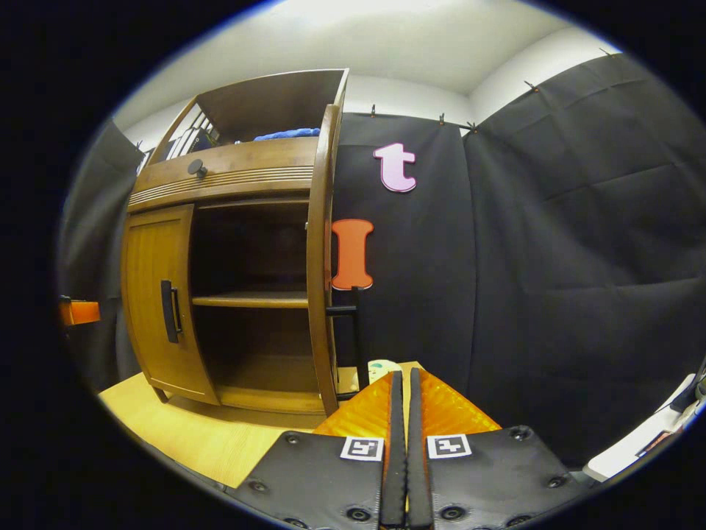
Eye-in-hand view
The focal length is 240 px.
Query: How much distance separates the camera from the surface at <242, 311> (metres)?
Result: 0.81 metres
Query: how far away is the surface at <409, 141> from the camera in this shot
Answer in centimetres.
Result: 105 centimetres
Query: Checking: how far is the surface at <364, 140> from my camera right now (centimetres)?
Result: 104 centimetres
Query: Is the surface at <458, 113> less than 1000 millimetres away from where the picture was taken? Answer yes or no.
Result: no
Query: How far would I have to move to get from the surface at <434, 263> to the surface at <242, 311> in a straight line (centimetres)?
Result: 84 centimetres
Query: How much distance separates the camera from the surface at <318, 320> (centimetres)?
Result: 17 centimetres
